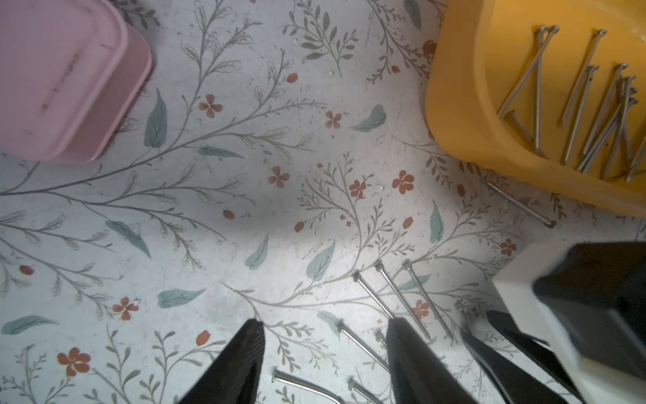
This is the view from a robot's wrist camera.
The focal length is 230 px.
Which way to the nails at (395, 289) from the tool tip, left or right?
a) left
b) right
b) right
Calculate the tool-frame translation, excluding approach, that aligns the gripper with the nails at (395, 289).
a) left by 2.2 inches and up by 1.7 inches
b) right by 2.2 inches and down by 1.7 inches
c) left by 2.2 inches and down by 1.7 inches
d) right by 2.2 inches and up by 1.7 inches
b) right by 2.2 inches and down by 1.7 inches
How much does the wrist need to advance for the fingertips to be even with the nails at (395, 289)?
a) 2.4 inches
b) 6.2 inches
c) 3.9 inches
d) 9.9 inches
a) 2.4 inches
